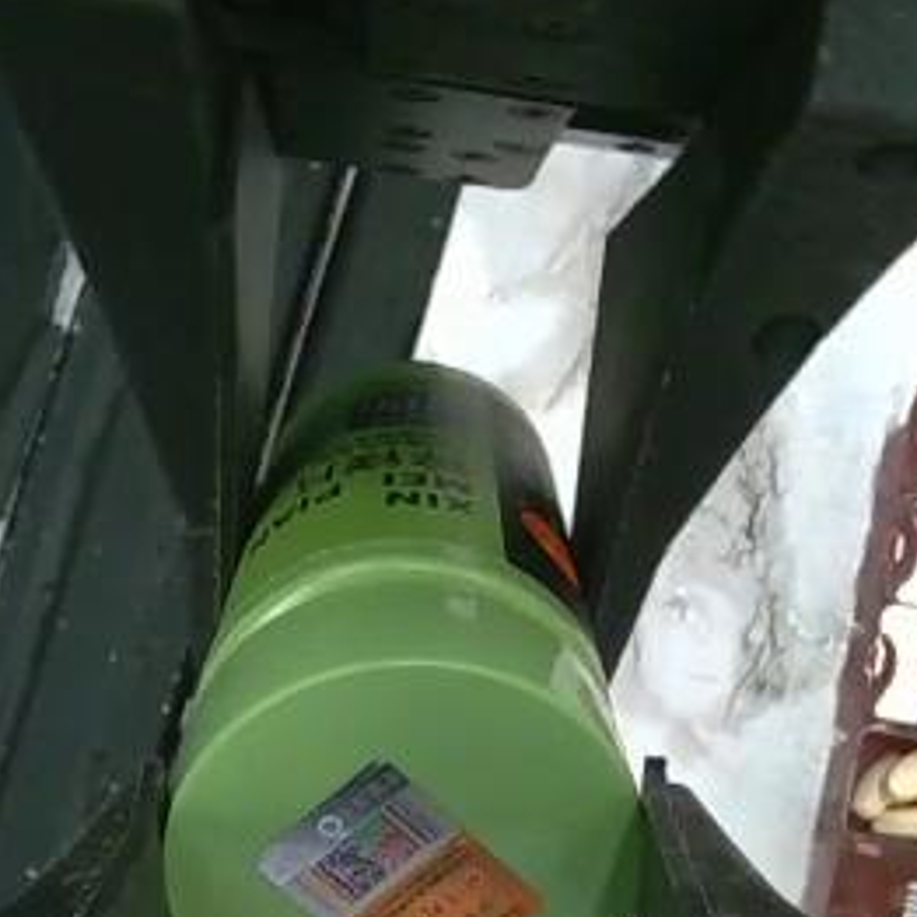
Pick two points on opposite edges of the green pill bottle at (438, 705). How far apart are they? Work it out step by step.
Actual span ≈ 4.5 cm
Edge pixels: (175, 778), (597, 662)
Span in pixels = √((597 − 175)² + (778 − 662)²) = 438 px
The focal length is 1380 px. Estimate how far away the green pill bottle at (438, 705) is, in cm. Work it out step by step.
Depth = focal length × actual span / span in pixels = 1380 × 4.5 / 438 = 14.2 cm
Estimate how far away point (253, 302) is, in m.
0.171
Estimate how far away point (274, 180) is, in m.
0.190
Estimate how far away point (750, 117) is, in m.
0.134
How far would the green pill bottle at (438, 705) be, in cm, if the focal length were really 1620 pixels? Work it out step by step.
Depth = focal length × actual span / span in pixels = 1620 × 4.5 / 438 = 16.6 cm
